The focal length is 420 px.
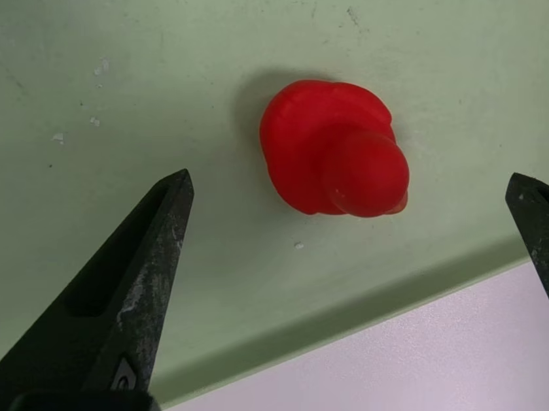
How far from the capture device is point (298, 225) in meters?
0.163

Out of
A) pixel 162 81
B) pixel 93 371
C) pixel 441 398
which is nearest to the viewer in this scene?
pixel 93 371

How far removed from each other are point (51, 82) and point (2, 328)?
0.089m

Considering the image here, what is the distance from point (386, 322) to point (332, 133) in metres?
0.095

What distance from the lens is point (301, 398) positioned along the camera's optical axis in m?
0.186

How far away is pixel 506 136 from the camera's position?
163mm

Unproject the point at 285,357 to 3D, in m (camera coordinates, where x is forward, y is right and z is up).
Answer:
(0.165, 0.005, -0.059)

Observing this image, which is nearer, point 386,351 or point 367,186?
point 367,186

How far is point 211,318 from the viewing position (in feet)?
0.553

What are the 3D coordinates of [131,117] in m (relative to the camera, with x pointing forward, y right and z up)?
(0.146, -0.047, 0.029)

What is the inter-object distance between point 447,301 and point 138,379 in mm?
143

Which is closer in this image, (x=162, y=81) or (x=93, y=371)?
(x=93, y=371)

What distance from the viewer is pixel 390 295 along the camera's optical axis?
0.569ft

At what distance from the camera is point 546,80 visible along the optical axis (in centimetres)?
15.9

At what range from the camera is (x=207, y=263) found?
0.162 meters

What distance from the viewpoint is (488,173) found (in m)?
0.167

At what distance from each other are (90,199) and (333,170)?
8.5cm

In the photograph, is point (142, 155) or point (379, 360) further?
point (379, 360)

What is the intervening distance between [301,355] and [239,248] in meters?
0.057

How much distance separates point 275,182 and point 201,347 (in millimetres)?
76

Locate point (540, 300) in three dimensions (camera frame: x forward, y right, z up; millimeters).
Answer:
(189, 127, -45)

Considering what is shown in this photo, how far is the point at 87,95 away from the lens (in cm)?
14.3

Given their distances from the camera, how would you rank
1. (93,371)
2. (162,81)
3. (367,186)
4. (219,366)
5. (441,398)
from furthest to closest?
(441,398)
(219,366)
(162,81)
(367,186)
(93,371)
